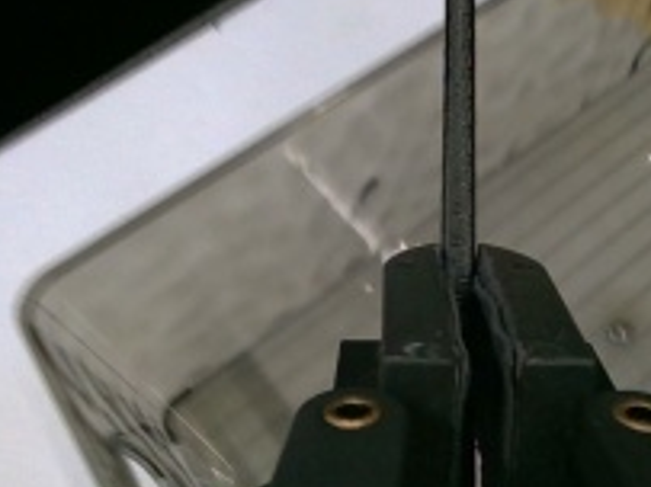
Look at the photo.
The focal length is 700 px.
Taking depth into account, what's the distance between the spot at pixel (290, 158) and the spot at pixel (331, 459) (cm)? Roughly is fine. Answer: It's about 13cm.
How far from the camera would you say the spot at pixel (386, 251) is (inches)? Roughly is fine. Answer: Maybe 9in.
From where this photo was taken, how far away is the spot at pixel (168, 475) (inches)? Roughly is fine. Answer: That's 7in.
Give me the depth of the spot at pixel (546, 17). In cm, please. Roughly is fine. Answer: The depth is 21cm.
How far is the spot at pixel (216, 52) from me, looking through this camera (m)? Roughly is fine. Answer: Maybe 0.32m.
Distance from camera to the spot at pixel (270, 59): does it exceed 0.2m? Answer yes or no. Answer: Yes
